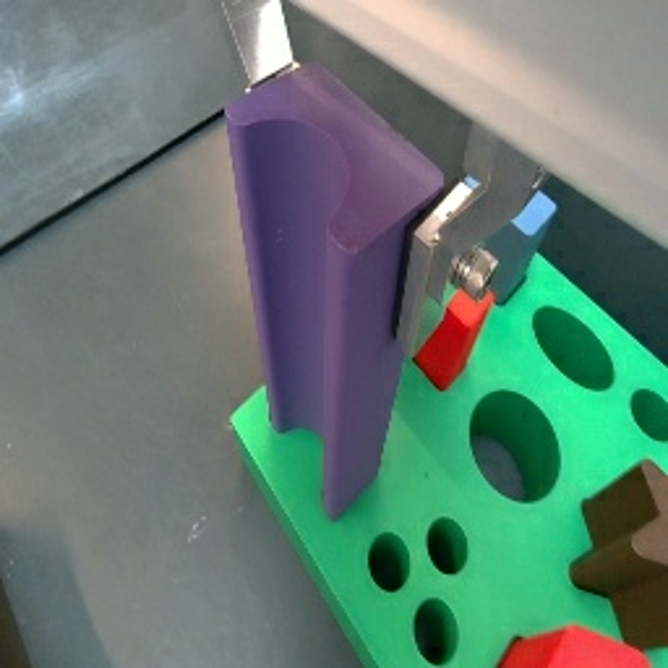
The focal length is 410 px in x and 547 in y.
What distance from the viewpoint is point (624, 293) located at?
314 mm

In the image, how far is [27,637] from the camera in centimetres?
23.3

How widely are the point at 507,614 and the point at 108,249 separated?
0.362m

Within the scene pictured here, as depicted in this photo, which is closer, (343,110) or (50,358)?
(343,110)

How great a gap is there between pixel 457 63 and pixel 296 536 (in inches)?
7.69

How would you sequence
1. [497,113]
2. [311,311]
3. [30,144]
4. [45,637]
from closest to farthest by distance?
[497,113]
[311,311]
[45,637]
[30,144]

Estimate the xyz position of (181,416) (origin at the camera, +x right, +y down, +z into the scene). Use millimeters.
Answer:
(-105, 44, 293)

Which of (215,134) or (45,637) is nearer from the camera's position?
(45,637)

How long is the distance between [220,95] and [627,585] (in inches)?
17.83

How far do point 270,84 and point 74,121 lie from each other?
1.080ft

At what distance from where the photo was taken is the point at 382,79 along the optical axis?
405 millimetres

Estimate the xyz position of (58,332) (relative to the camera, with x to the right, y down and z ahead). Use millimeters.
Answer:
(-213, -1, 321)

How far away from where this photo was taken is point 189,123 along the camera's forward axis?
42.1 cm

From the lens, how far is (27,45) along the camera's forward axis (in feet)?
1.164

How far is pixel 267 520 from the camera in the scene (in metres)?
0.264

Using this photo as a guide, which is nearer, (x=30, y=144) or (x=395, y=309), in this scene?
(x=395, y=309)

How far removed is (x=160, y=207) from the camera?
1.252ft

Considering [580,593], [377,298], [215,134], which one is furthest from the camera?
[215,134]

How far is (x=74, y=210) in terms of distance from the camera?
379mm

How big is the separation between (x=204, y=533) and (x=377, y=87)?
1.139 feet

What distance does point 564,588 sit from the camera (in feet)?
0.667

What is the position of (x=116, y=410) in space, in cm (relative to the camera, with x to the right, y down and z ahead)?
(-15.2, 4.2, 29.4)

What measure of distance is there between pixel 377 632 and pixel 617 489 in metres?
0.127
